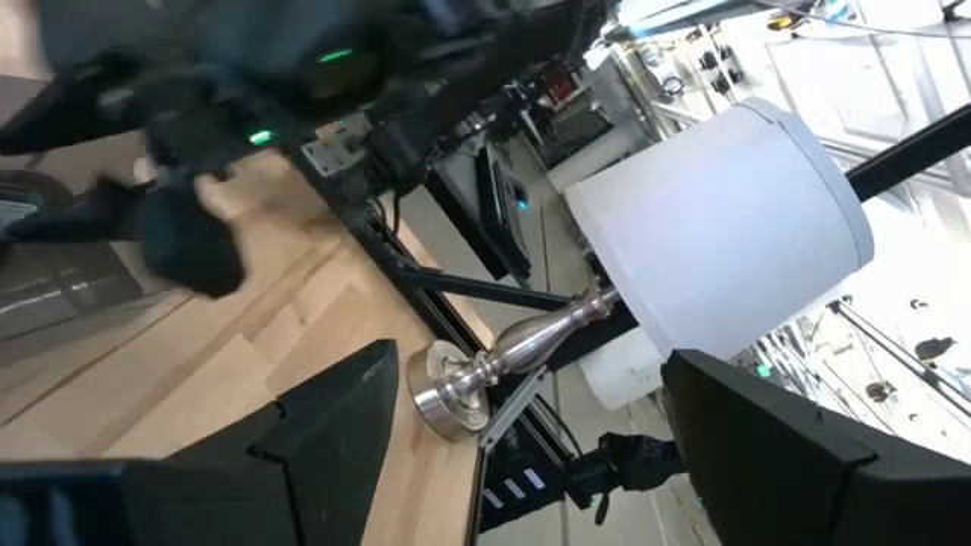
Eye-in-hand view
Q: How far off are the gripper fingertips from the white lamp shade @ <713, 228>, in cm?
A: approx. 37.6 centimeters
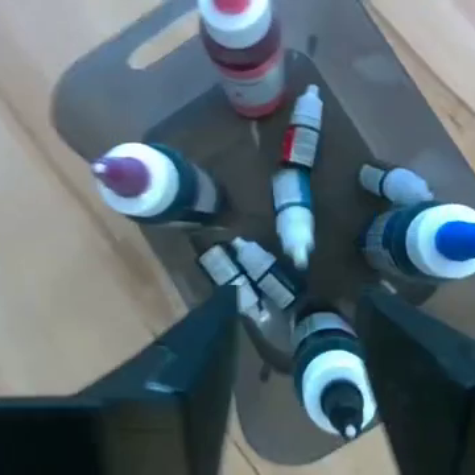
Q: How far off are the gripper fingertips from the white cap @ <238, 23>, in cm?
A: approx. 11.4 centimeters
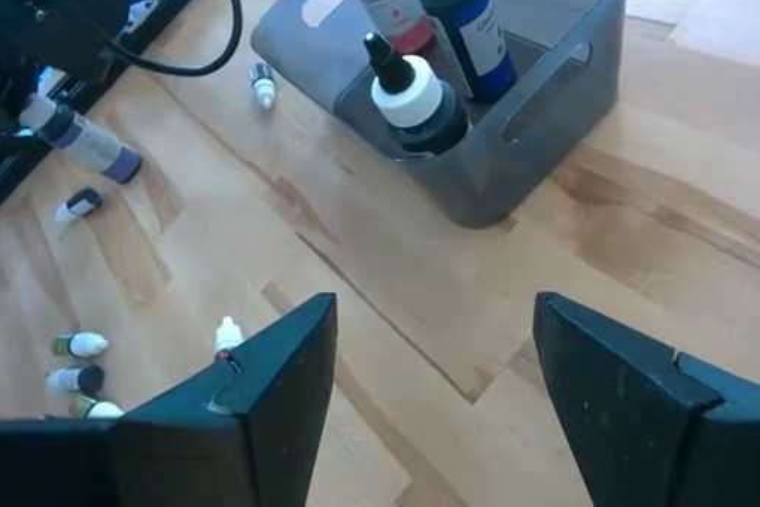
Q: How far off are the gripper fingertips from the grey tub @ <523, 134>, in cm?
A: approx. 13.6 centimeters
